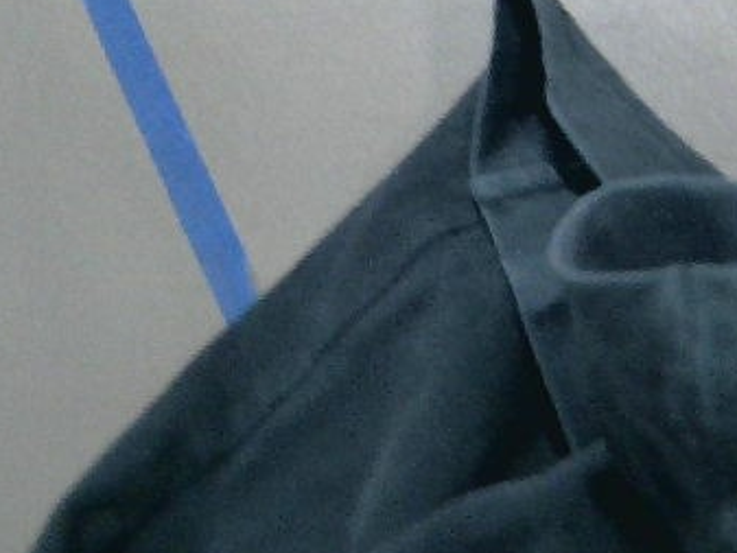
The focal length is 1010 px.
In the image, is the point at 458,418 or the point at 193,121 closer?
the point at 458,418

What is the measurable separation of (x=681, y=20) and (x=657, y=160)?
0.031 meters

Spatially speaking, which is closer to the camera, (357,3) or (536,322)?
(536,322)

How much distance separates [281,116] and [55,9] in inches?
2.26

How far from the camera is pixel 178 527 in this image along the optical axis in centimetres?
19.5

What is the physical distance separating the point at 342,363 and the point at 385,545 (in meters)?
0.036

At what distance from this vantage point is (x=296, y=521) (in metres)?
0.191

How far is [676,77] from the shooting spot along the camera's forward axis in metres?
0.193

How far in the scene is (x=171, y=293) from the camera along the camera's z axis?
0.204m

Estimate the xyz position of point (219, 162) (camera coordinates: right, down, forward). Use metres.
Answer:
(-0.030, -0.023, 0.208)

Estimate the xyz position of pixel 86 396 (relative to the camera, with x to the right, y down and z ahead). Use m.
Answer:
(-0.056, 0.024, 0.203)

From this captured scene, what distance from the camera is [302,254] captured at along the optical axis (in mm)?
202

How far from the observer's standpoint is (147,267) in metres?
0.206

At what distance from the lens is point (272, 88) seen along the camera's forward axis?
20.9 cm

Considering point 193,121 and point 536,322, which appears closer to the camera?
point 536,322

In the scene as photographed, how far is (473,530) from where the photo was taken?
0.173 meters

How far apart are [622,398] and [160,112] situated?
111 mm

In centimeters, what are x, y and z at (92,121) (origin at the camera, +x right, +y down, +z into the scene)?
(-5.8, -3.3, 21.4)

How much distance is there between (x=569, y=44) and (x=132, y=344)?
0.105m

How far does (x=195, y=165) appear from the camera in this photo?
20.9cm
